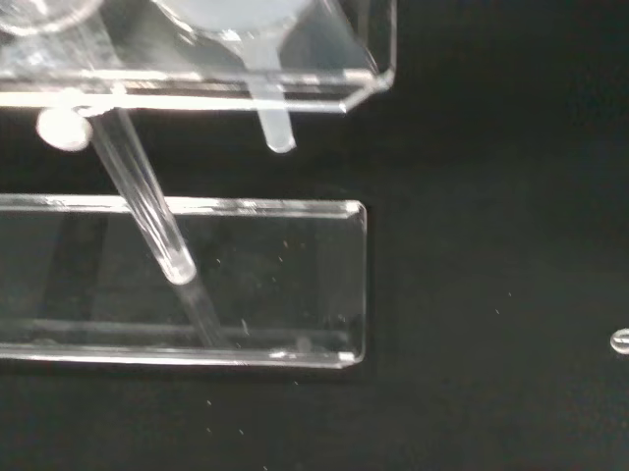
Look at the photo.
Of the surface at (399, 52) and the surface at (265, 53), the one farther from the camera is the surface at (399, 52).
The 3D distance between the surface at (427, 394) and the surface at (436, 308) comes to 46 millimetres.
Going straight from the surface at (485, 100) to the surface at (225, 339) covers 226 millimetres.
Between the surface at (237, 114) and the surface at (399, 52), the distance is 122 millimetres.
